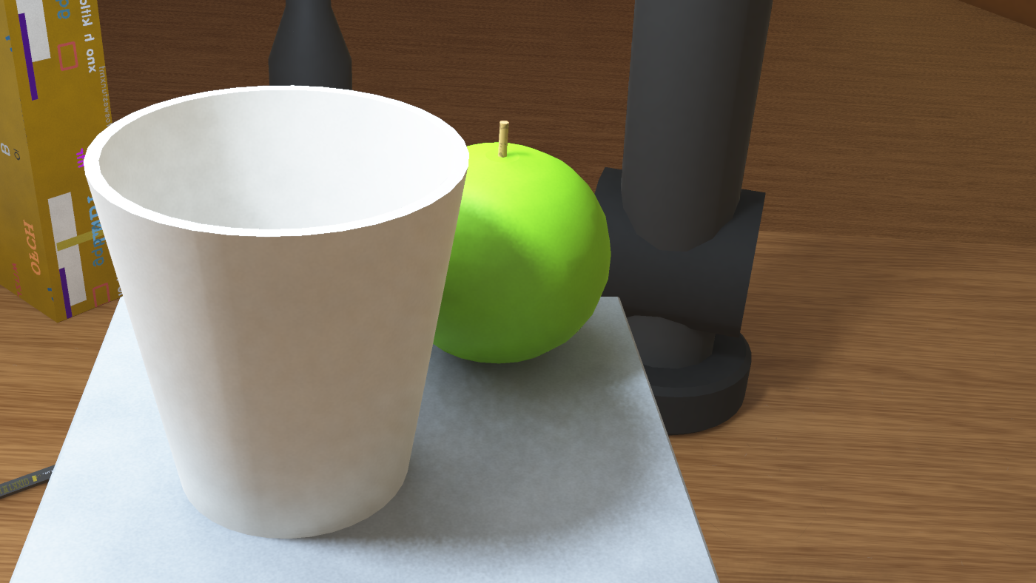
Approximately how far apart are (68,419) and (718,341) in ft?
1.30

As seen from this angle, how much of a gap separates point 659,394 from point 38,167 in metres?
0.41

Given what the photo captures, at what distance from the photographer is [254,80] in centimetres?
290.3

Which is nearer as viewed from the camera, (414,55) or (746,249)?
(746,249)

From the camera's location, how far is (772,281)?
86.9 cm

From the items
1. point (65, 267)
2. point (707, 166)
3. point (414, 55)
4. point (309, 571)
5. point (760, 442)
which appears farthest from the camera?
point (414, 55)

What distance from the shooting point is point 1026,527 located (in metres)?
0.64

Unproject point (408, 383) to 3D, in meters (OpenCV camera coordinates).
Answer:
(-0.026, 0.022, 0.266)

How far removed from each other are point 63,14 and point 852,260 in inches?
23.61

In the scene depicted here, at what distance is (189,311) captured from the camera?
0.768 ft

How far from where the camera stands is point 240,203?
29.5 cm

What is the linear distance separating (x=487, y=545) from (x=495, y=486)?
0.02m

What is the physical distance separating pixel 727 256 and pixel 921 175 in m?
2.16

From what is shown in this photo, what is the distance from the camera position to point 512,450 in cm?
30.9

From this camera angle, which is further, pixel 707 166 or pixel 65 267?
pixel 65 267

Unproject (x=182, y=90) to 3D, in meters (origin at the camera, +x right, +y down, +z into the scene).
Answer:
(-0.826, -0.495, 2.810)

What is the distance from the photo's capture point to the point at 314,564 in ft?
0.88

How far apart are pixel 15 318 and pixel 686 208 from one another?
45.3cm

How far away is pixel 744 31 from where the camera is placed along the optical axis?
554 millimetres

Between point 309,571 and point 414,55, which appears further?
point 414,55

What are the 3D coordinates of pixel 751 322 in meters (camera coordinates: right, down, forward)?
(0.167, 0.022, 0.814)

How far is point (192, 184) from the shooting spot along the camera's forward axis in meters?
0.28

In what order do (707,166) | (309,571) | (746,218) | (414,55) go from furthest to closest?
1. (414,55)
2. (746,218)
3. (707,166)
4. (309,571)
